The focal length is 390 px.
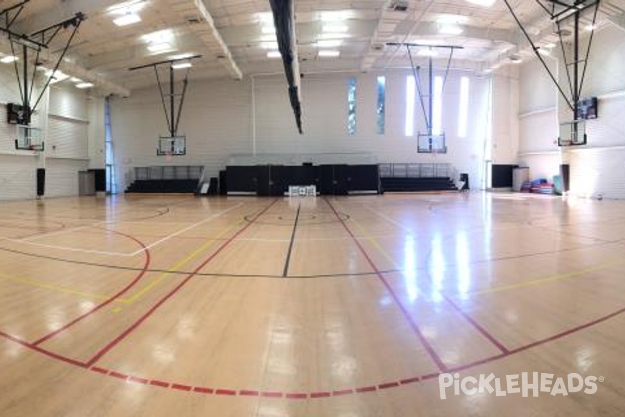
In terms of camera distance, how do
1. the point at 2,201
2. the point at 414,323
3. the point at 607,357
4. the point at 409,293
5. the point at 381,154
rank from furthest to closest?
the point at 381,154 > the point at 2,201 > the point at 409,293 > the point at 414,323 > the point at 607,357

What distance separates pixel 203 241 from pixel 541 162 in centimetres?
2593

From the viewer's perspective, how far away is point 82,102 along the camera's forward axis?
2848 cm

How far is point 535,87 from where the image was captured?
26.5 meters

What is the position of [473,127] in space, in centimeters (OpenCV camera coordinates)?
(1172, -587, 2809)

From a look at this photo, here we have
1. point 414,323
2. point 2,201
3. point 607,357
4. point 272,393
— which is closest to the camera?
point 272,393

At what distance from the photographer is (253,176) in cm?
2705

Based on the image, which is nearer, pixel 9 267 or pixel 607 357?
pixel 607 357

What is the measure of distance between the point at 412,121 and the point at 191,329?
2616cm

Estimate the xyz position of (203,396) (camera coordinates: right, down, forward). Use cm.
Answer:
(-73, 125, 256)

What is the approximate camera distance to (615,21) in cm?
1611

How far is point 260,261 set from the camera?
22.1 ft

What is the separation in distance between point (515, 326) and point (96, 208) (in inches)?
722

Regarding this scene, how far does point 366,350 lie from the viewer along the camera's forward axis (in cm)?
327

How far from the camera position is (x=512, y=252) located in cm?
721

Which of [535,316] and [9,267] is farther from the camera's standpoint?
[9,267]

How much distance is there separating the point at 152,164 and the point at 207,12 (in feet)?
51.7

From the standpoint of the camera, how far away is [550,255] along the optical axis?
22.6 feet

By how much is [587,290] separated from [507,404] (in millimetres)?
3279

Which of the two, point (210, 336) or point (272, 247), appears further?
point (272, 247)

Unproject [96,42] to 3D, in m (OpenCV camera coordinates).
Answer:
(-11.29, -8.68, 20.16)

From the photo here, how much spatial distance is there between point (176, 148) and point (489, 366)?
1037 inches

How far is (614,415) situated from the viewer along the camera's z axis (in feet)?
7.70
